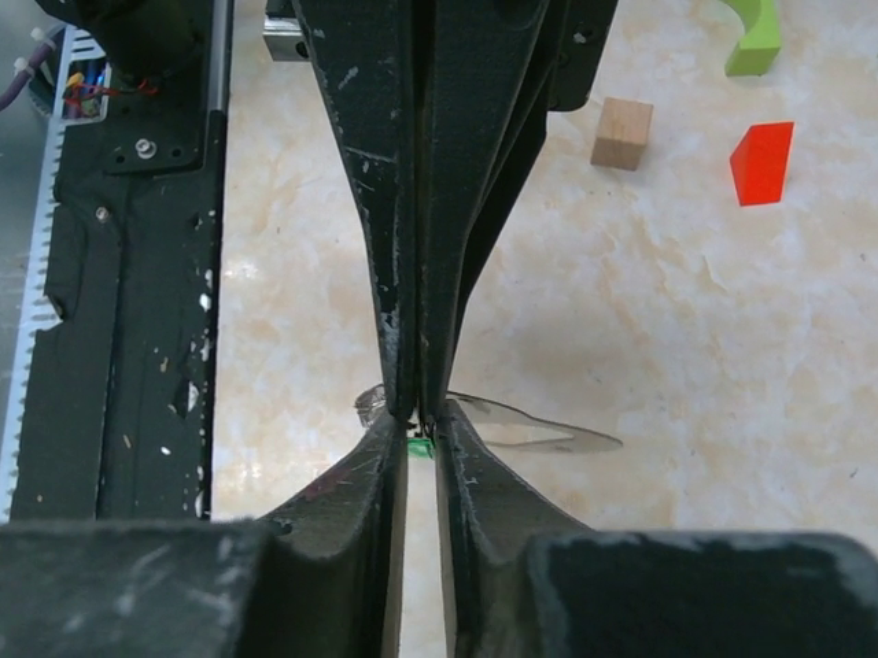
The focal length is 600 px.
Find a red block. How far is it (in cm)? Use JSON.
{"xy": [760, 156], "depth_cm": 35.3}
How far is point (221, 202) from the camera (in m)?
0.405
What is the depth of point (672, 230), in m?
0.368
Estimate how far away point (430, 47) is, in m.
0.091
